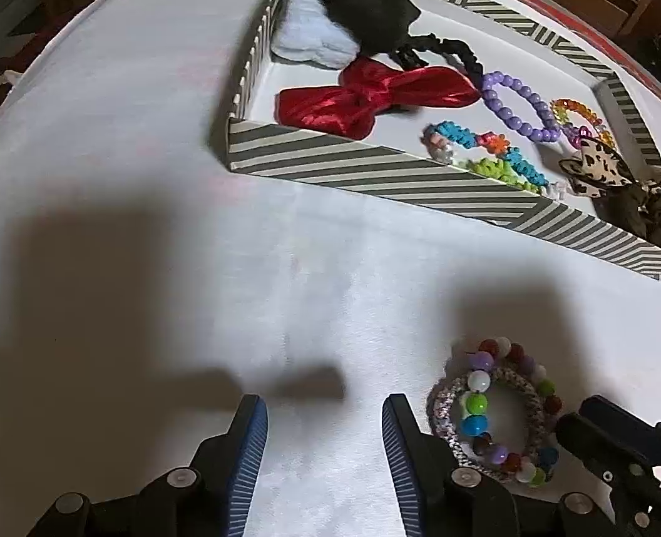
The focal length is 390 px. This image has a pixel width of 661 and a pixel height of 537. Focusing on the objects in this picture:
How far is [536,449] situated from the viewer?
0.150 metres

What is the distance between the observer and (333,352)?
15.3cm

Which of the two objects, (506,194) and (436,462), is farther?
(506,194)

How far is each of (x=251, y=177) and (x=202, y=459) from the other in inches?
5.16

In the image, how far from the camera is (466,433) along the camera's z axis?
0.143 meters

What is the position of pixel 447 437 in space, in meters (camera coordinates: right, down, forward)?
(0.049, 0.069, 0.143)

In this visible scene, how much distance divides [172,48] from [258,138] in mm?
127

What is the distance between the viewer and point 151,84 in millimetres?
190

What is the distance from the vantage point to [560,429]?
14.7cm

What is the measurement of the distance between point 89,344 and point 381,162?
14.4cm

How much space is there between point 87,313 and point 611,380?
11.07 inches

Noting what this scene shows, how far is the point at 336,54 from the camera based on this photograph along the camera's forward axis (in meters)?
0.202

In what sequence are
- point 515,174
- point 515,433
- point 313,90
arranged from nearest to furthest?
point 515,433, point 313,90, point 515,174

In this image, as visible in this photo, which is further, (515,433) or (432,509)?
(515,433)

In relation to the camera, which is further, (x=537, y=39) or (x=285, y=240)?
(x=537, y=39)

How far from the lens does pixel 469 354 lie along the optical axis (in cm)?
16.6

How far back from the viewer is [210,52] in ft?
0.682

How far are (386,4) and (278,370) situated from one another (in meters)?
0.212

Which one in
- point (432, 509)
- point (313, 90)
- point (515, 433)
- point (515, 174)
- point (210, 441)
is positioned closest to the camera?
point (432, 509)

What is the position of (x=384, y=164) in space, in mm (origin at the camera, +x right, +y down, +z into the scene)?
(23, -45, 162)

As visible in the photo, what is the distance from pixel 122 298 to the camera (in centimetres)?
14.3

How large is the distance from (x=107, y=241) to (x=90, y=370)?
57 mm

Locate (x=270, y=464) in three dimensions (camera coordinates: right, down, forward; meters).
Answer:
(-0.023, 0.074, 0.131)
